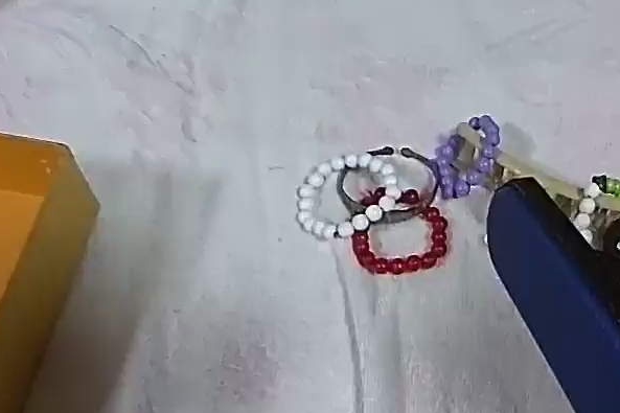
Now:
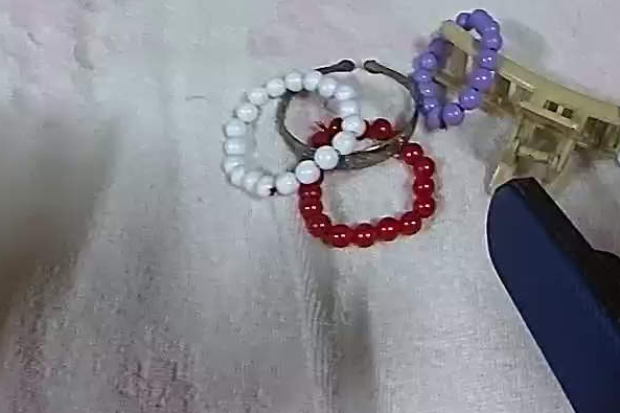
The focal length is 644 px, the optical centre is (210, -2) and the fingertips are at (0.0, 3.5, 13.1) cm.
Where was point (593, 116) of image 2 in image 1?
[560, 193]
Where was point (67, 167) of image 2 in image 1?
[180, 212]
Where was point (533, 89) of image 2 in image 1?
[520, 173]
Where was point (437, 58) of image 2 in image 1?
[453, 148]
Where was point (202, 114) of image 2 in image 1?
[282, 179]
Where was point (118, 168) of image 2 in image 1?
[219, 215]
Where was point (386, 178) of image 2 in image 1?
[413, 229]
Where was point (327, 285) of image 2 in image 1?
[372, 299]
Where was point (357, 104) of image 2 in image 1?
[395, 178]
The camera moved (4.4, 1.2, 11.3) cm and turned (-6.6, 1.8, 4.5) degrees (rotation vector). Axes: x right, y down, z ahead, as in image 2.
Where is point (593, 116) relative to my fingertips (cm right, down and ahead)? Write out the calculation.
Same point in image 1: (560, 193)
Lens distortion: too large to triangulate
Depth ≈ 22.1 cm
Right of the camera ≈ 15.3 cm
Down from the camera ≈ 4.7 cm
Offset = (right, down, depth) - fingertips = (15.3, 4.7, 22.1) - (0.0, 3.5, 13.1) = (15.3, 1.2, 9.0) cm
Is that point where the fingertips would close? no
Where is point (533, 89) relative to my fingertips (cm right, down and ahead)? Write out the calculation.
Same point in image 1: (520, 173)
Lens distortion: too large to triangulate
Depth ≈ 23.7 cm
Right of the camera ≈ 13.2 cm
Down from the camera ≈ 3.7 cm
Offset = (right, down, depth) - fingertips = (13.2, 3.7, 23.7) - (0.0, 3.5, 13.1) = (13.2, 0.2, 10.6) cm
Is that point where the fingertips would close? no
